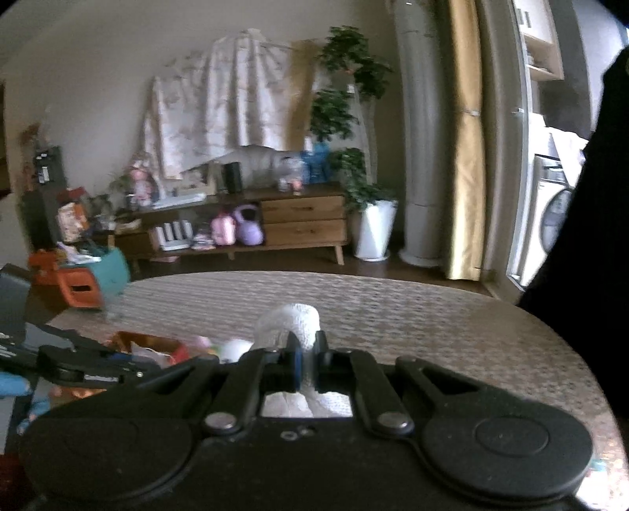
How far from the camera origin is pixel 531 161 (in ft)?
3.689

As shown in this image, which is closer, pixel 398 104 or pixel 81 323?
pixel 81 323

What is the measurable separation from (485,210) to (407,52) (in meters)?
0.995

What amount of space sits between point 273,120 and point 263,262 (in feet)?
3.076

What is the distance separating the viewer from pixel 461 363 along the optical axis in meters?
0.435

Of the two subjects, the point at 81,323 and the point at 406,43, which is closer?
the point at 81,323

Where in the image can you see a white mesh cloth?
(289,320)

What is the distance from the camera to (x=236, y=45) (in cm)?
145.8

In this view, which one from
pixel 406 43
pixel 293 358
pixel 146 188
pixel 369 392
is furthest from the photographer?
pixel 146 188

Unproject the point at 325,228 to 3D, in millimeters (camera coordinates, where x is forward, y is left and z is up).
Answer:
(1767, -99, 241)

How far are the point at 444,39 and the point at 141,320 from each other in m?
1.836

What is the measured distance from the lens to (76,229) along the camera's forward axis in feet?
6.366

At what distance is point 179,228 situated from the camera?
197.3cm

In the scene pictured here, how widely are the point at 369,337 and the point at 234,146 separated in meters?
1.685

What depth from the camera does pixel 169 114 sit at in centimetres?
168.4

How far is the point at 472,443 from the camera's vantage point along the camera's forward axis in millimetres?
44

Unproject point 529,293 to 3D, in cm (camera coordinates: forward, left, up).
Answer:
(63.4, -60.2, -6.7)

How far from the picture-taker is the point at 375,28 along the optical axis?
135.6 cm
